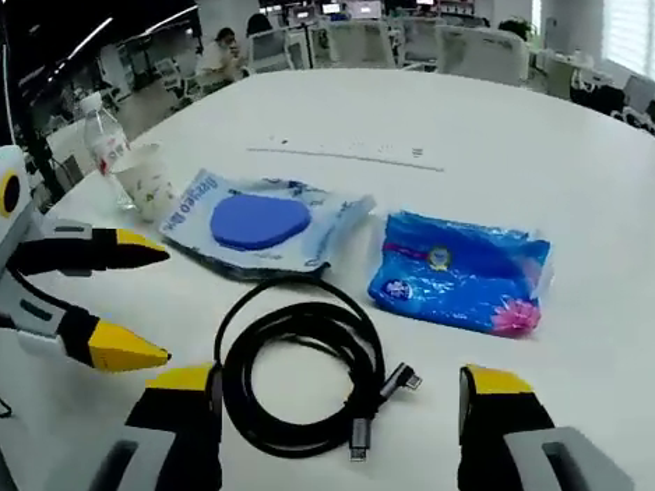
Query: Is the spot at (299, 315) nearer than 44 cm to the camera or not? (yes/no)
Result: yes
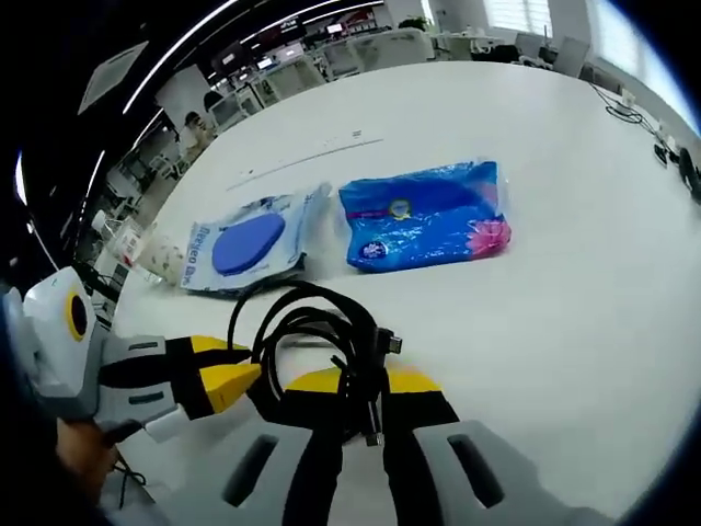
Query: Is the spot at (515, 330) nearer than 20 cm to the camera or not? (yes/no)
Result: yes
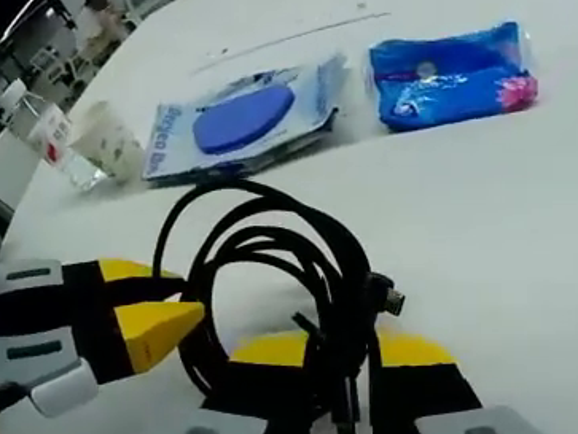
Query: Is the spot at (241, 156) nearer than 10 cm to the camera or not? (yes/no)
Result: no
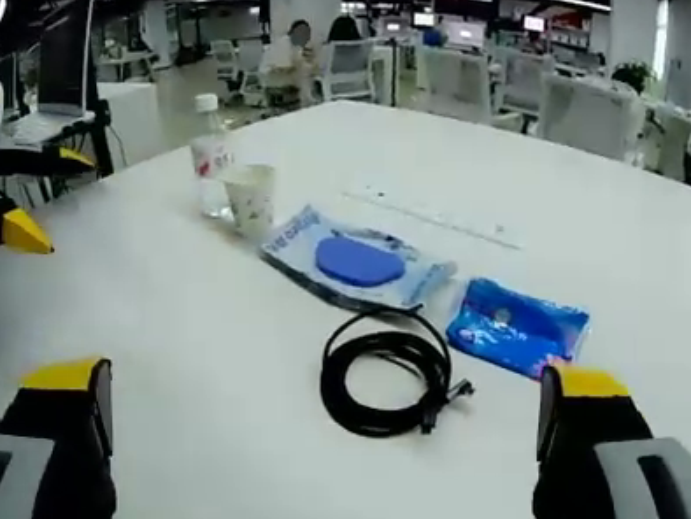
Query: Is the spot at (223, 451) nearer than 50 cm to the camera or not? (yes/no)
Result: yes
